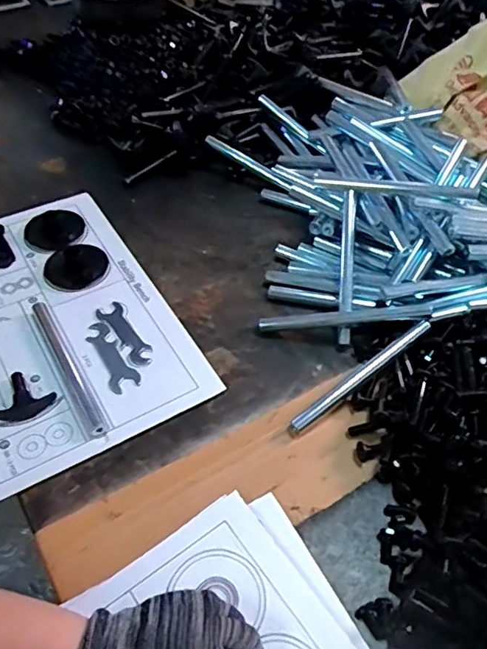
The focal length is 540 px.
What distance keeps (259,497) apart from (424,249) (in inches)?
12.65

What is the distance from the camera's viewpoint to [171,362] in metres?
0.546

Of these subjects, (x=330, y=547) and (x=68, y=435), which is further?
(x=68, y=435)

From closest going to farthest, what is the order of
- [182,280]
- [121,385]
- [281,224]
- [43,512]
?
[43,512] → [121,385] → [182,280] → [281,224]

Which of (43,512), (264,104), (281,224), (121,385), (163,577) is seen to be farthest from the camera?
(264,104)

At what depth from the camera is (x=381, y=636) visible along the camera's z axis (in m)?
0.392

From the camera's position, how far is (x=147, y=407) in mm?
513

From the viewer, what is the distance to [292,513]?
45.1 centimetres

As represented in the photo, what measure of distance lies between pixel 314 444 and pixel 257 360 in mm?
112

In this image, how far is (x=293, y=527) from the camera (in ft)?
1.454

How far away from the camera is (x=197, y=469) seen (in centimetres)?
47.0

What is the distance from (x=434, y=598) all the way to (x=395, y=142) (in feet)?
1.733

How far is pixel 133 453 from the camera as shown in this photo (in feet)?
1.595

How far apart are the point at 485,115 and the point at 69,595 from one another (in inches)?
27.21

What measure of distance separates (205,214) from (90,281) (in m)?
0.178

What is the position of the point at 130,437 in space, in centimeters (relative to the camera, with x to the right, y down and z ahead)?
(-10.5, 10.5, 49.6)

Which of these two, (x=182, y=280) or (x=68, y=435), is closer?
(x=68, y=435)

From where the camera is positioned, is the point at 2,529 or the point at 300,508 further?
the point at 2,529

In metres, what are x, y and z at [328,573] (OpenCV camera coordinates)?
(0.068, 0.199, 0.419)

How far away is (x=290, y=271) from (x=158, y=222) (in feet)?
0.664

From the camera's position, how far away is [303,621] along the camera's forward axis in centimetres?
38.7

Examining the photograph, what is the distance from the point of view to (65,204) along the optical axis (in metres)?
0.708

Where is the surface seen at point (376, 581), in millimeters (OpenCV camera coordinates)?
(106, 205, 417)
